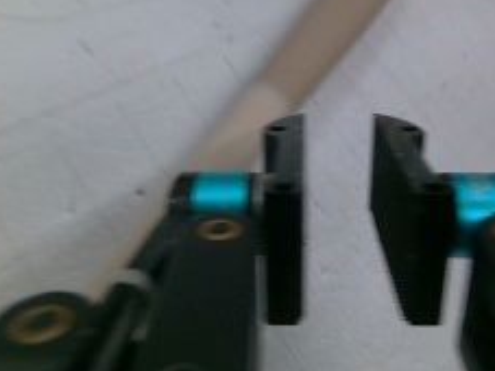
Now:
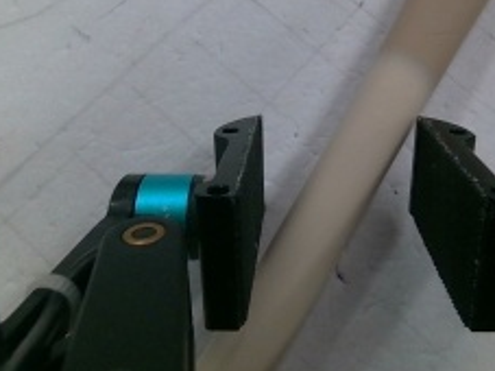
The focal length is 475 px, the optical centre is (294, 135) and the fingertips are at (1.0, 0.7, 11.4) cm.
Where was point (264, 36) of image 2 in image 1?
[230, 93]
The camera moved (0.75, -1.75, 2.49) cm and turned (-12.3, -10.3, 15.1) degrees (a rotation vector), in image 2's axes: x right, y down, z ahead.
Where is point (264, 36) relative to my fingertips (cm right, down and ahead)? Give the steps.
In image 1: (230, 93)
Lens distortion: small
Without the rotation = (230, 93) rotated by (12.3, 10.3, -15.1) degrees = (292, -4)
Disparity in y = -4 - 36 = -40 px
Pixels from centre = -4 - 135 = -139 px
Depth = (focal length * move down - pixels from centre * move ahead) / disparity = (475 * (-1.75) - (-139) * 2.49) / (-40) = (-831.25 - (-346.11)) / (-40) = -485.14 / (-40) = 12.1 cm
Right of the camera = (x - centre x) * depth / focal length = (264 - 294) * 12.1 / 475 = -0.8 cm
Down from the camera = (y - centre y) * depth / focal length = (36 - 135) * 12.1 / 475 = -2.5 cm
From the fingertips = (right, down, depth) - fingertips = (-0.8, -2.5, 12.1) - (1.0, 0.7, 11.4) = (-1.8, -3.2, 0.7) cm
Between the fingers? no
